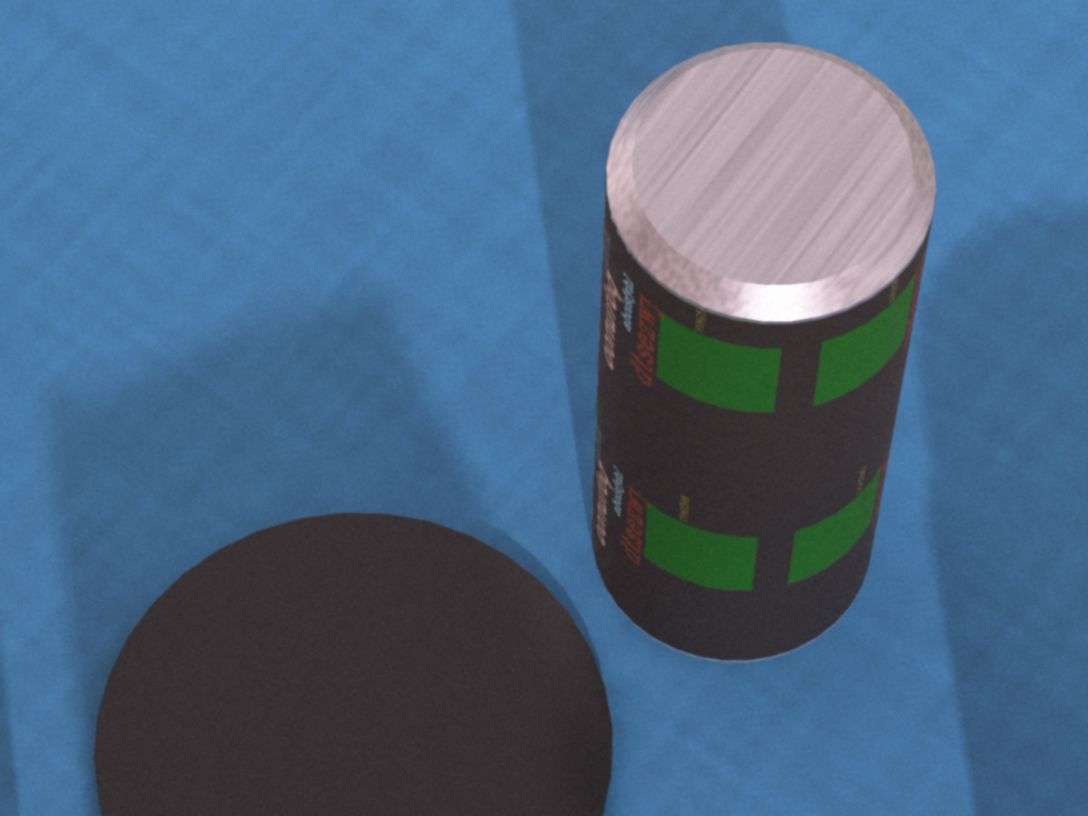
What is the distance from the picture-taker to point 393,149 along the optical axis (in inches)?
30.33

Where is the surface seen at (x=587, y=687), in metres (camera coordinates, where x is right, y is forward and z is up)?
(0.008, 0.708, -0.052)

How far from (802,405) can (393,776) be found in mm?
122

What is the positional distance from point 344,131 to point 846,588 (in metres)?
0.147

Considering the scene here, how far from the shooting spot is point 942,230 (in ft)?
2.500

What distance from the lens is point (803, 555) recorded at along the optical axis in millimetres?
677

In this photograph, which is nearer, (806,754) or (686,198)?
(686,198)

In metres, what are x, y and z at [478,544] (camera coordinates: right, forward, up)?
(-0.012, 0.723, -0.026)

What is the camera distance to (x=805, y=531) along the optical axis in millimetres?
668

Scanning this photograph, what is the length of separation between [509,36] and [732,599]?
0.500ft

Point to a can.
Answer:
(752, 344)

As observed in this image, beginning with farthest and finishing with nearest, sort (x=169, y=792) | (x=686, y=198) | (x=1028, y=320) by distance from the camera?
1. (x=1028, y=320)
2. (x=169, y=792)
3. (x=686, y=198)

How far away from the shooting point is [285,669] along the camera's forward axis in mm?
710

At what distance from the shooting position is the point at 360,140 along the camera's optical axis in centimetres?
77.1

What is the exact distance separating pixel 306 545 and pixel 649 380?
11.3cm

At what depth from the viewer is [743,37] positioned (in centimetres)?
78.4

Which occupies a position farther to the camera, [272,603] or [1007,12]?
[1007,12]

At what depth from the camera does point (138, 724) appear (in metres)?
0.704
